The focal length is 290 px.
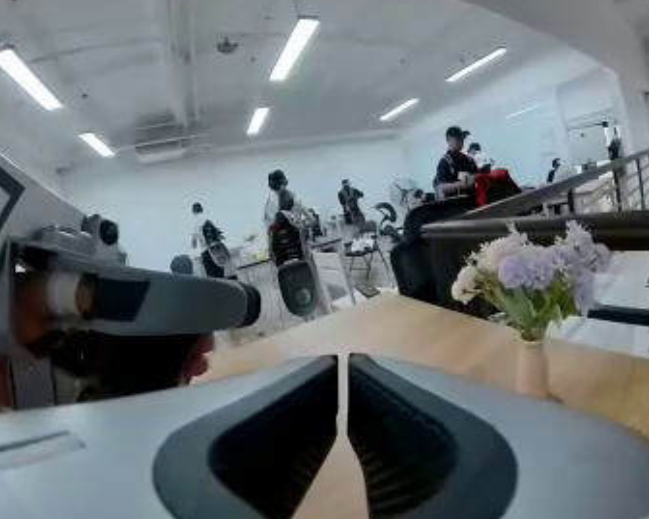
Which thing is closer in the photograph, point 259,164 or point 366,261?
point 366,261

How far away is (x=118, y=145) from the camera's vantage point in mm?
4462

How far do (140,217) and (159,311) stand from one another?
608.9 centimetres

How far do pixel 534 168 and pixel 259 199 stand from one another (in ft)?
17.110

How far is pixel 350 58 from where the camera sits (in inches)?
152.07

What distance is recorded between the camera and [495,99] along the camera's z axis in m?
4.282

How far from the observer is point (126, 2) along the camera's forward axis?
5.932ft

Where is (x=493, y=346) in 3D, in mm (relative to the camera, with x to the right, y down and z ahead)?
(400, 220, 634)

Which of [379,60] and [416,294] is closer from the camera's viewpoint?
[416,294]

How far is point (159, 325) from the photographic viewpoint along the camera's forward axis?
0.129 metres

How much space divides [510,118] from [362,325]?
526.9 centimetres

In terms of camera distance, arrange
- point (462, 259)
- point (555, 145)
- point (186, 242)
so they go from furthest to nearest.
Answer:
1. point (186, 242)
2. point (555, 145)
3. point (462, 259)

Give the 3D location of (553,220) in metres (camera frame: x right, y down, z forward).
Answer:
(0.564, -0.080, 0.593)

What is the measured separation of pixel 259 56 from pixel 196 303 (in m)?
4.514

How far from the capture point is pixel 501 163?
14.954 ft

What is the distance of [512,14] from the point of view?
1.298 metres

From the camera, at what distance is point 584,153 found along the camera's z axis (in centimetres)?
346.5

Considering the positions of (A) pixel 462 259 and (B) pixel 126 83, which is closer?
(A) pixel 462 259

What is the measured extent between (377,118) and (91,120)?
211.71 inches

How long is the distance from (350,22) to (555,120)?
3.683m

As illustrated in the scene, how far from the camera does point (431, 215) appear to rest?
1.125 metres

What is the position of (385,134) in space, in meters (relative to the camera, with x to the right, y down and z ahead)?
(1.328, -2.757, 5.926)

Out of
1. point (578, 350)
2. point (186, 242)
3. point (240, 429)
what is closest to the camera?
point (240, 429)
